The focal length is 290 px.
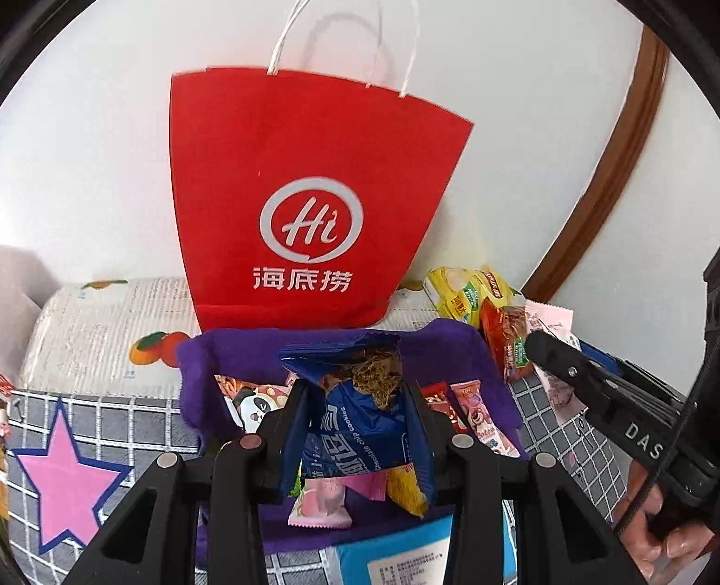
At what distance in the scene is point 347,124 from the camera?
172 millimetres

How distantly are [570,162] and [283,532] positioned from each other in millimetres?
681

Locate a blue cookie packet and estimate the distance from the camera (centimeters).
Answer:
(356,438), 10.1 centimeters

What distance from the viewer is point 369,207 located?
22.9 cm

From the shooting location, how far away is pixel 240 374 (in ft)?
0.849

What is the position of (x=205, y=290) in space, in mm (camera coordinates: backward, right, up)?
(-251, -151, 4)

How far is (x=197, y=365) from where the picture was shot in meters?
0.231

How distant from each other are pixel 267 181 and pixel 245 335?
0.156 metres

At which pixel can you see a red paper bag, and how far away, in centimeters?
(309,211), 21.6 centimeters

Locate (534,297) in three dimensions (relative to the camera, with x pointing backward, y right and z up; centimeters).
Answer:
(-62.7, 44.0, -0.5)

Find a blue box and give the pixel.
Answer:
[407,563]

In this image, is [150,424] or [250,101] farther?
[150,424]

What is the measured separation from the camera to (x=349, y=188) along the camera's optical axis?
210 millimetres

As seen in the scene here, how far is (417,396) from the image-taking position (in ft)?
0.328

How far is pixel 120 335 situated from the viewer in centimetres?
25.2

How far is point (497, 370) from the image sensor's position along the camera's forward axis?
0.326 metres

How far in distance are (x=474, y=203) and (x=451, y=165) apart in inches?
9.04

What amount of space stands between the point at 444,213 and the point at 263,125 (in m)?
0.322

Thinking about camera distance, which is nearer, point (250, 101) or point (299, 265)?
point (250, 101)
